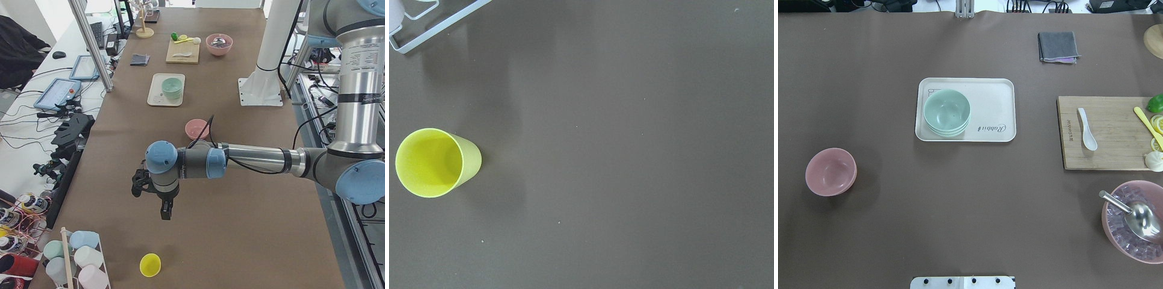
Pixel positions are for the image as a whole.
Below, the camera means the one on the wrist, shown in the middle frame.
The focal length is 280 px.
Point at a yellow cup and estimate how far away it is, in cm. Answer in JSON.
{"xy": [434, 162], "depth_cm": 36.7}
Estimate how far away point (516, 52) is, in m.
0.389
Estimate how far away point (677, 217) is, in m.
0.384
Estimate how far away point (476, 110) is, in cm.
39.0
